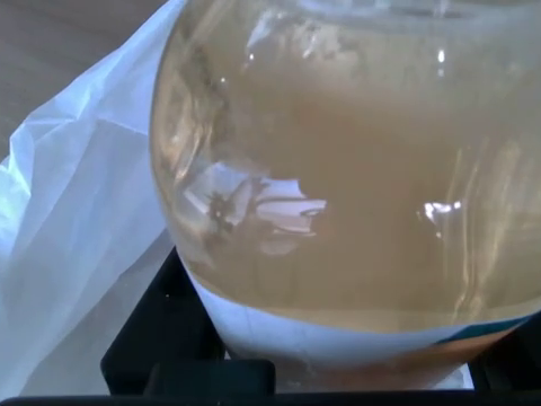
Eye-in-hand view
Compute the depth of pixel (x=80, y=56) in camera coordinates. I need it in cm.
41.2 centimeters
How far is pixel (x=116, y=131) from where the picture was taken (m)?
0.229 meters
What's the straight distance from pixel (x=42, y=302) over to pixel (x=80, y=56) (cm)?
29.9 centimeters
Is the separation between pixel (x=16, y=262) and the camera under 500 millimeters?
Yes
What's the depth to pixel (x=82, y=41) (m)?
0.429 meters
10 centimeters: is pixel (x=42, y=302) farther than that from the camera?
Yes
